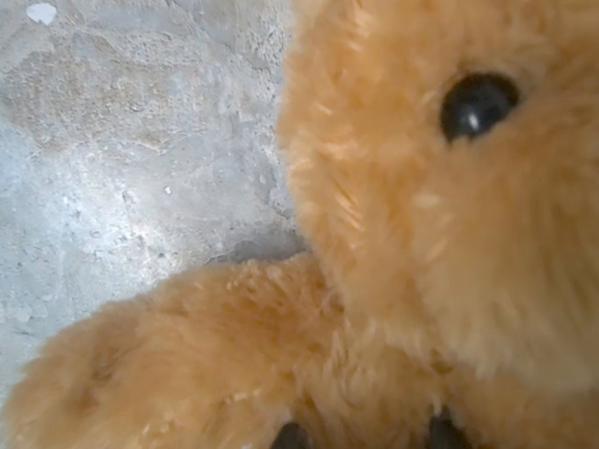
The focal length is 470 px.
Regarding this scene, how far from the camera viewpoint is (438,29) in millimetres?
72

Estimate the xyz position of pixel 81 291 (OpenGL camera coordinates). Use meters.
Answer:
(-0.069, -0.019, -0.166)

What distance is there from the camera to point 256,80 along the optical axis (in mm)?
154

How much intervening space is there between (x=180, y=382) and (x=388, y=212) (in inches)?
2.36

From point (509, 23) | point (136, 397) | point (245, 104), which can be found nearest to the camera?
point (509, 23)

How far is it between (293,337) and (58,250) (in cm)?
9.7

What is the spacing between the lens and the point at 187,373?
0.110 m

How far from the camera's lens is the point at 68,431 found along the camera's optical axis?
10.8 cm

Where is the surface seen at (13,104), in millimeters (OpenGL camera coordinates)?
(-92, 38, -165)

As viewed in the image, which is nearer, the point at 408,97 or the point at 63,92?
the point at 408,97

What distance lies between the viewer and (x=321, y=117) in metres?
0.089

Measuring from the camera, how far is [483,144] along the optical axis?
66 millimetres

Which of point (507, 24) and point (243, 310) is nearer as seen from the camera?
point (507, 24)

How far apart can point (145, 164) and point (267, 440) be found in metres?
0.094

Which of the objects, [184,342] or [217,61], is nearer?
[184,342]

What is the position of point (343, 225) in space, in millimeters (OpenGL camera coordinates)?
(9, 0, -90)

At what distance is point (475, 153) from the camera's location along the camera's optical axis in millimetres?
67

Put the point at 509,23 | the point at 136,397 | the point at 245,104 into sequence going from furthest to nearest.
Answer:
the point at 245,104
the point at 136,397
the point at 509,23

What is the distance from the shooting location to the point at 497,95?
0.066m

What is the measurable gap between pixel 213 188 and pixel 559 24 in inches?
4.58

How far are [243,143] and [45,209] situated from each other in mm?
67

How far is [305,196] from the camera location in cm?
9.9
